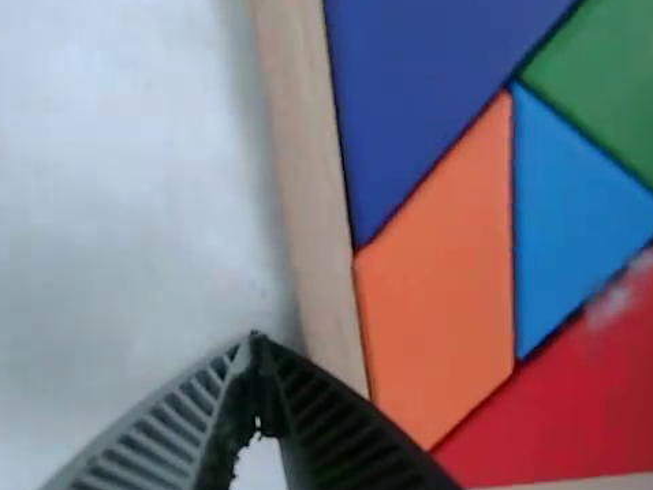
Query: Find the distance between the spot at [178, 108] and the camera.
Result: The depth is 0.102 m.
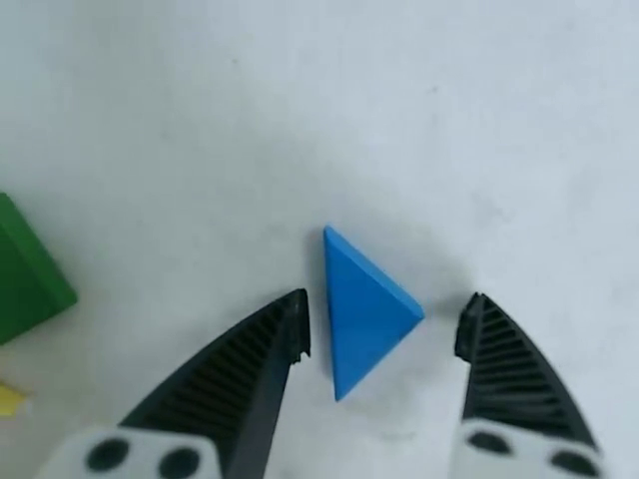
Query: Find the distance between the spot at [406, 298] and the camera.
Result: The depth is 0.132 m.
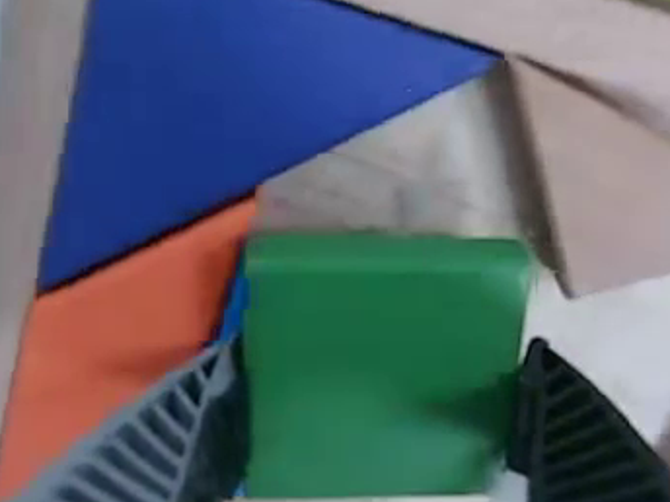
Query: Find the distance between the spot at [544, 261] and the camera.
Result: The depth is 0.123 m.
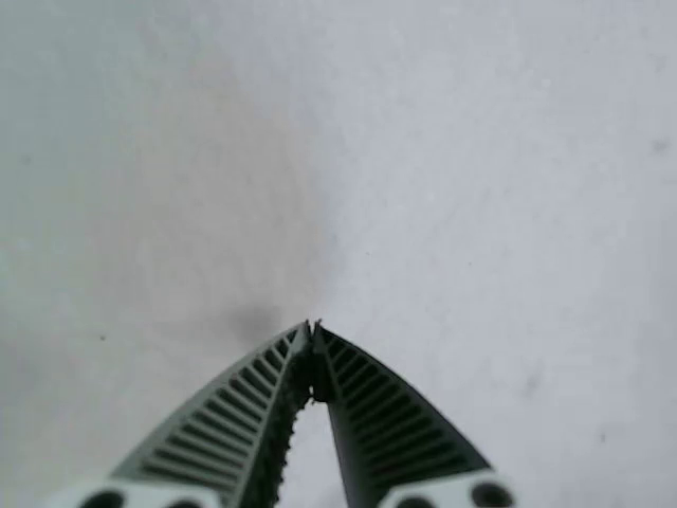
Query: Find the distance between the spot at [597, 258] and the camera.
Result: The depth is 0.138 m.
